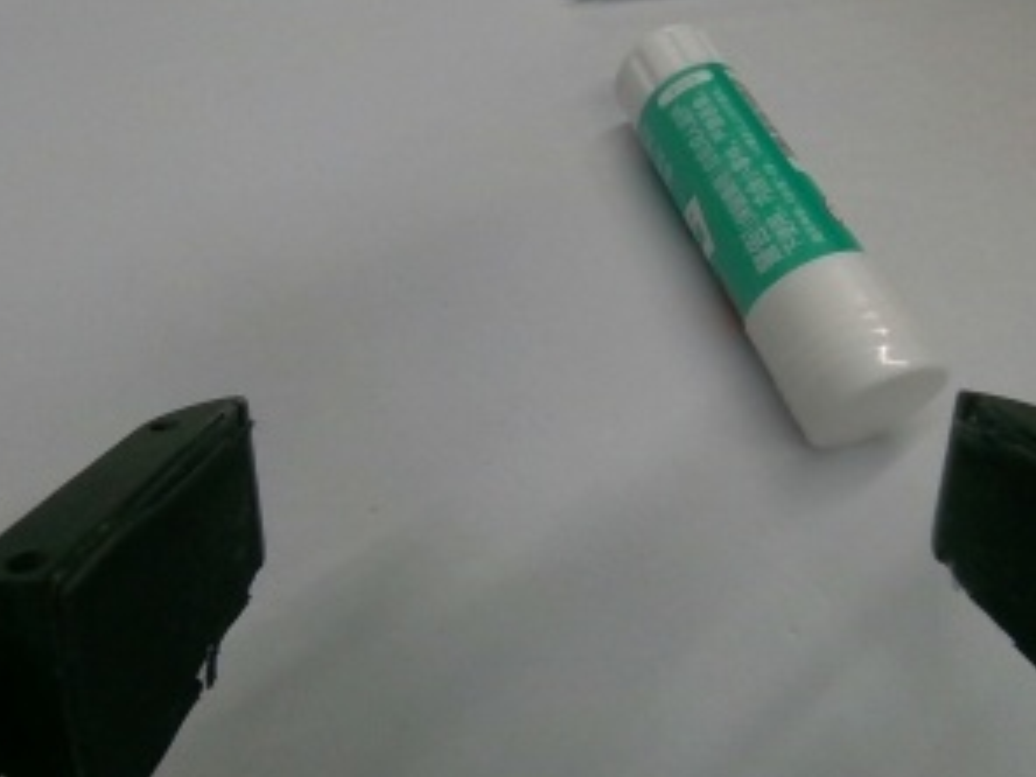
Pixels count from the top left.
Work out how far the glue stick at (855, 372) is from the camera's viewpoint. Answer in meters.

0.125 m.

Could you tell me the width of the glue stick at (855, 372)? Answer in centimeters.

2.2 cm.

